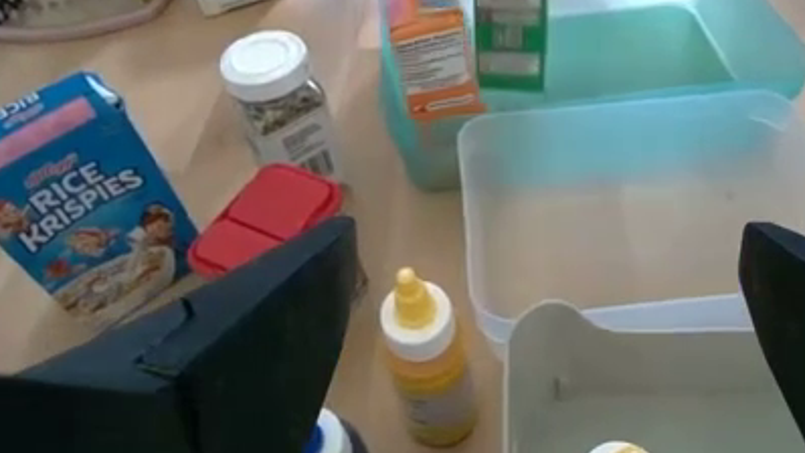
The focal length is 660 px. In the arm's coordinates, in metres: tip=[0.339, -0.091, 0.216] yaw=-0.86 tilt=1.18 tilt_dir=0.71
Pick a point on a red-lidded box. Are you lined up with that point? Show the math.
Red-lidded box: at (263, 223)
Spot straight below the gripper: below the picture
Offset right in the picture ≈ -0.114 m
Offset up in the picture ≈ 0.127 m
Picture right, in the arm's axes = (cos(yaw), sin(yaw)) = (cos(-0.86), sin(-0.86)) = (0.652, -0.758)
Picture up, in the arm's axes = (-sin(yaw), cos(yaw)) = (0.758, 0.652)
Move = offset right × picture right + offset up × picture up = -0.114 × (0.652, -0.758) + 0.127 × (0.758, 0.652) = (0.022, 0.169) m
Target = tip + move = (0.339, -0.091) + (0.022, 0.169) = (0.361, 0.078) m
Length of the move = √(0.022² + 0.169²) = 0.170 m
Lined up (within 0.02 m)? 0.170 ≥ 0.02, so no
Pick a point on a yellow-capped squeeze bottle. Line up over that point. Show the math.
Yellow-capped squeeze bottle: at (419, 352)
Spot straight below the gripper: below the picture
Offset right in the picture ≈ -0.037 m
Offset up in the picture ≈ 0.058 m
Picture right, in the arm's axes = (cos(yaw), sin(yaw)) = (cos(-0.86), sin(-0.86)) = (0.652, -0.758)
Picture up, in the arm's axes = (-sin(yaw), cos(yaw)) = (0.758, 0.652)
Move = offset right × picture right + offset up × picture up = -0.037 × (0.652, -0.758) + 0.058 × (0.758, 0.652) = (0.020, 0.066) m
Target = tip + move = (0.339, -0.091) + (0.020, 0.066) = (0.359, -0.025) m
Length of the move = √(0.020² + 0.066²) = 0.069 m
Lined up before the move (within 0.02 m)? 0.069 ≥ 0.02, so no
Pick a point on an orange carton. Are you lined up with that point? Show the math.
Orange carton: at (433, 35)
Spot straight below the gripper: below the picture
Offset right in the picture ≈ -0.038 m
Offset up in the picture ≈ 0.215 m
Picture right, in the arm's axes = (cos(yaw), sin(yaw)) = (cos(-0.86), sin(-0.86)) = (0.652, -0.758)
Picture up, in the arm's axes = (-sin(yaw), cos(yaw)) = (0.758, 0.652)
Move = offset right × picture right + offset up × picture up = -0.038 × (0.652, -0.758) + 0.215 × (0.758, 0.652) = (0.138, 0.169) m
Target = tip + move = (0.339, -0.091) + (0.138, 0.169) = (0.477, 0.078) m
Length of the move = √(0.138² + 0.169²) = 0.218 m
Lined up (within 0.02 m)? 0.218 ≥ 0.02, so no
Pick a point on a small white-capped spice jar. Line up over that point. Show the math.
Small white-capped spice jar: at (270, 98)
Spot straight below the gripper: below the picture
Offset right in the picture ≈ -0.124 m
Offset up in the picture ≈ 0.198 m
Picture right, in the arm's axes = (cos(yaw), sin(yaw)) = (cos(-0.86), sin(-0.86)) = (0.652, -0.758)
Picture up, in the arm's axes = (-sin(yaw), cos(yaw)) = (0.758, 0.652)
Move = offset right × picture right + offset up × picture up = -0.124 × (0.652, -0.758) + 0.198 × (0.758, 0.652) = (0.069, 0.223) m
Target = tip + move = (0.339, -0.091) + (0.069, 0.223) = (0.408, 0.132) m
Length of the move = √(0.069² + 0.223²) = 0.233 m
Lined up before the move (within 0.02 m)? 0.233 ≥ 0.02, so no
